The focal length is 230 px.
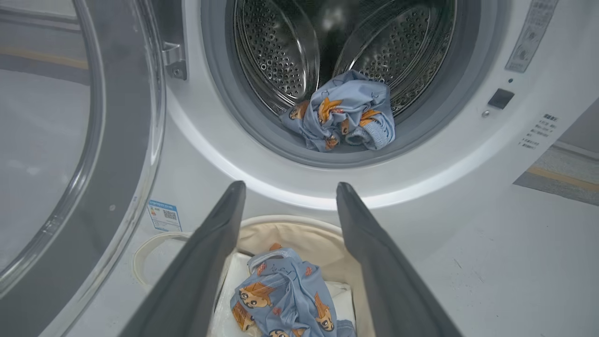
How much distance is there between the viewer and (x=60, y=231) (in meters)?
0.186

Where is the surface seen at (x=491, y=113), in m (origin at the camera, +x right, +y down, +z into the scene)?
(0.242, -0.063, 0.284)

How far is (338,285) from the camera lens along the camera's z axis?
45.8 cm

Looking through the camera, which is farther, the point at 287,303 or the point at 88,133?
the point at 287,303

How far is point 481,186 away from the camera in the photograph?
338mm

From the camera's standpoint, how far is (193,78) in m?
0.295

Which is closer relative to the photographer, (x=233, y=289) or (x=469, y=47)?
(x=469, y=47)

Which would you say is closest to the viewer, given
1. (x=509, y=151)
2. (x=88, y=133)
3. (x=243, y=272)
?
(x=88, y=133)

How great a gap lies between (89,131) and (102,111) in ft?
0.066

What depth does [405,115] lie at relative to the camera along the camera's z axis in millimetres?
340

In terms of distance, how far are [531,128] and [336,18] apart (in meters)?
0.419

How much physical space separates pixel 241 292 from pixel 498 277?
75.0 centimetres

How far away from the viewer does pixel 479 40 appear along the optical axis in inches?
9.19

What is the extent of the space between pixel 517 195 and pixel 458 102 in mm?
1060

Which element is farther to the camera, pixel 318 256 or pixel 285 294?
pixel 318 256

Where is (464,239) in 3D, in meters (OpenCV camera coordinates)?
(0.531, 0.247, 0.730)

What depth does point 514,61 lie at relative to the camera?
24.4cm

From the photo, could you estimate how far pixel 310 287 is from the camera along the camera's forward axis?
1.103ft

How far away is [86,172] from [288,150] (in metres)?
0.239

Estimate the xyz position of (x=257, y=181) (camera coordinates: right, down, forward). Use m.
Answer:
(-0.075, 0.033, 0.406)

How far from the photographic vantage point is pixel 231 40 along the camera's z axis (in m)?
0.275

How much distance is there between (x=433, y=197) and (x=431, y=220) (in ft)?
0.195

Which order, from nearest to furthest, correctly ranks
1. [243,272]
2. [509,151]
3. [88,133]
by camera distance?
1. [88,133]
2. [509,151]
3. [243,272]
